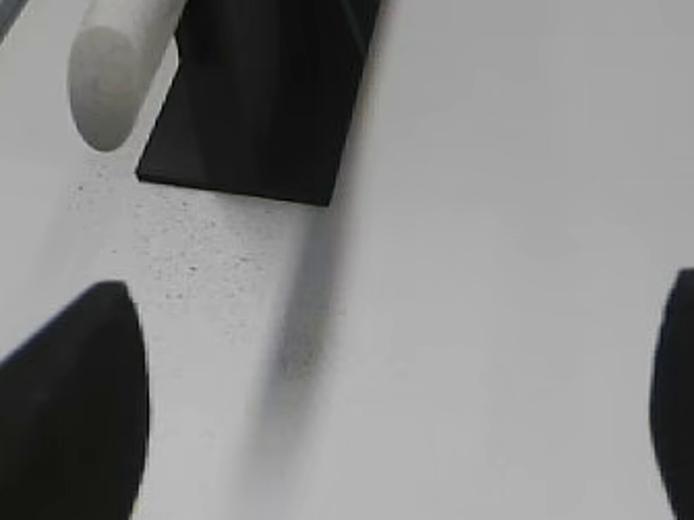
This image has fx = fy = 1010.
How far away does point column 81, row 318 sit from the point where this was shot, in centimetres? Estimated at 10.8 cm.
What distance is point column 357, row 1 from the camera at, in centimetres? It's roughly 45.5 cm from the lens.
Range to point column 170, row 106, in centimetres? 42.5 cm from the camera.
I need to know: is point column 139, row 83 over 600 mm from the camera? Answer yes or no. No
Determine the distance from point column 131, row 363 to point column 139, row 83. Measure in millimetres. Looks like 152 mm.
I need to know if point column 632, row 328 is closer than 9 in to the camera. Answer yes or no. No
